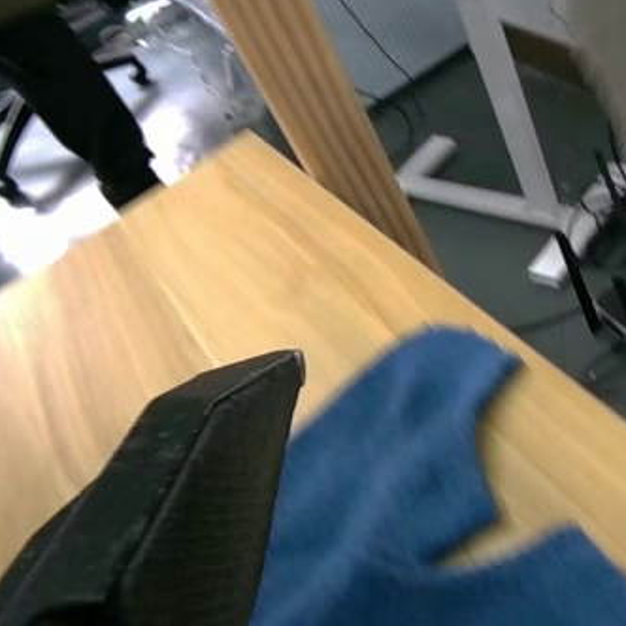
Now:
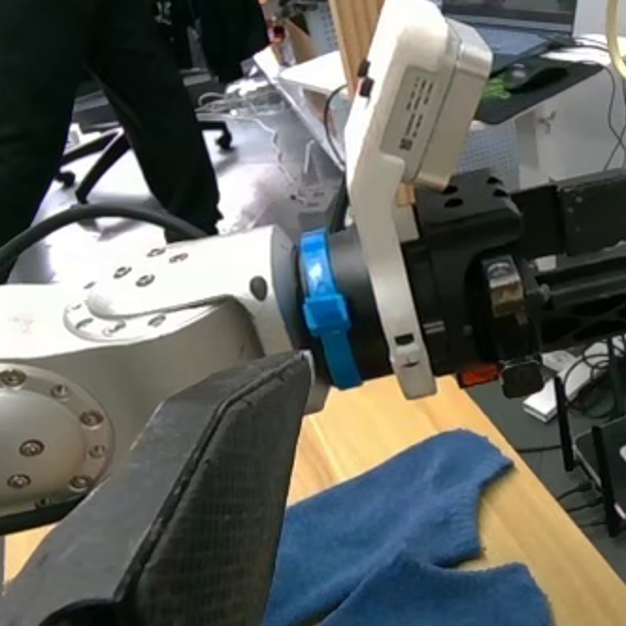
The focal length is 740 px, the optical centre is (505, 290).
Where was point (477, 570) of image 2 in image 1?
[498, 553]
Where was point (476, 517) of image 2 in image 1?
[478, 458]
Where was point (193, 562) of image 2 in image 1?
on the gripper
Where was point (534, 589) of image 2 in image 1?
[602, 565]
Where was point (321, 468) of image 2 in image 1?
hidden
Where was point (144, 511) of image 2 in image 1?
on the gripper
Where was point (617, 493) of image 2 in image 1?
out of view
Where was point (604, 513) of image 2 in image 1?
out of view
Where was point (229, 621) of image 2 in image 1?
on the gripper
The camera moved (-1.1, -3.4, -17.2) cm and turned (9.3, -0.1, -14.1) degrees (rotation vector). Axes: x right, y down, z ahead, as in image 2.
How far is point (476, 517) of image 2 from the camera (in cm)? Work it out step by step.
Same point in image 1: (478, 458)
Lens distortion: small
With the camera's turn undone = (478, 458) rotated by (-9.3, 0.1, 14.1) degrees = (421, 577)
Shift in y = 577 − 517 = 60 px
Pixels from centre = 577 − 290 = 287 px
Depth = (focal length × move down − pixels from centre × move ahead) / shift = (740 × (-3.4) − 287 × (-17.2)) / 60 = (-2516 − (-4936.4)) / 60 = 2420.4 / 60 = 40.3 cm
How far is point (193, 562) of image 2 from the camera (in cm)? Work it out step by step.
Same point in image 1: it moves with the camera, so can't triangulate
Depth by eye ≈ 6.7 cm
